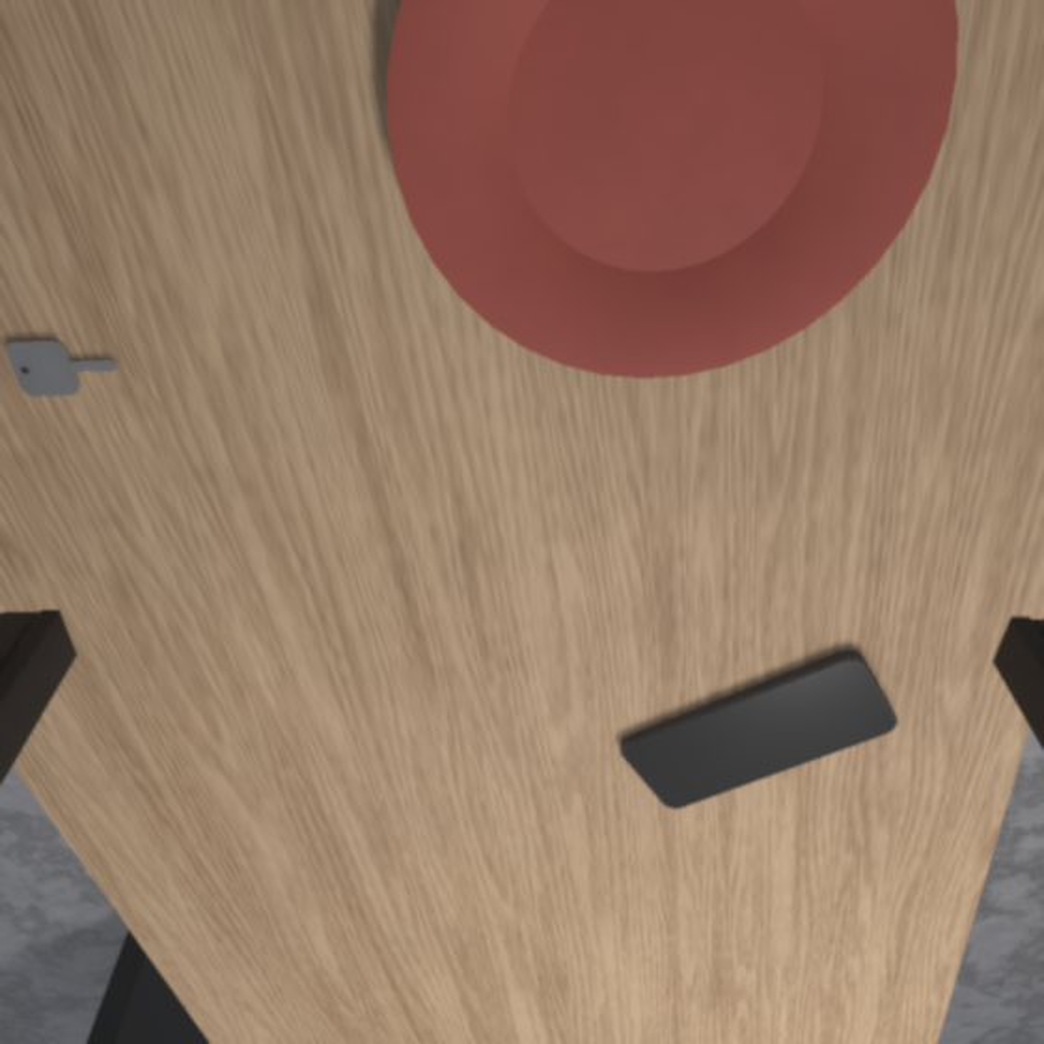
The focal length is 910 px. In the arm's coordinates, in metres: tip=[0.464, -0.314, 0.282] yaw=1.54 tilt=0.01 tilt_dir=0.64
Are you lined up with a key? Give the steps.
Key: at (51, 366)
Spot straight below the gripper: (529, 82)
Gap right in the image ~ -0.215 m
Gap up in the image ~ -0.118 m
Image right, in the arm's axes = (cos(yaw), sin(yaw)) = (cos(1.54), sin(1.54)) = (0.031, 1.000)
Image up, in the arm's axes = (-sin(yaw), cos(yaw)) = (-1.000, 0.031)
Move = gap right * image right + gap up * image up = -0.215 * (0.031, 1.000) + (-0.118) * (-1.000, 0.031) = (0.111, -0.219) m
Target = tip + move = (0.464, -0.314) + (0.111, -0.219) = (0.575, -0.533) m
Distance to move = sqrt(0.111**2 + (-0.219)**2) = 0.246 m
Lined up (within 0.02 m)? 0.246 >= 0.02, so no
